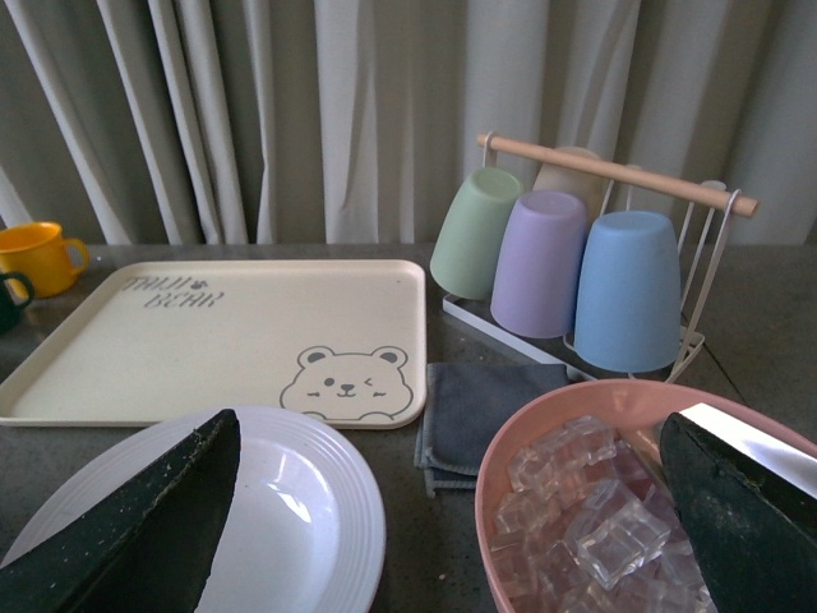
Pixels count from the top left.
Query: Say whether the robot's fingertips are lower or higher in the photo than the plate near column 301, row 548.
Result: higher
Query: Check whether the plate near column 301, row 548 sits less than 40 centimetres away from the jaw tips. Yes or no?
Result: yes
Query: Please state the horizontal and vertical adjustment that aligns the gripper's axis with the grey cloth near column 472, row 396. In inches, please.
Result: right: 1.8 inches, then down: 8.1 inches
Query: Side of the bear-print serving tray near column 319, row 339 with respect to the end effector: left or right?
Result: left
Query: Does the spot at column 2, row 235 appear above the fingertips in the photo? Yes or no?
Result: yes
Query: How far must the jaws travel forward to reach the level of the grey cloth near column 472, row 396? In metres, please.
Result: about 0.259 metres
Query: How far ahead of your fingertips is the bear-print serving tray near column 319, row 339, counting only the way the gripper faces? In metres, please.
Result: about 0.356 metres
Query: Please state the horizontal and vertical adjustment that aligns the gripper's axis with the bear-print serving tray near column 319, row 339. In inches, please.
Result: left: 3.9 inches, then down: 8.3 inches
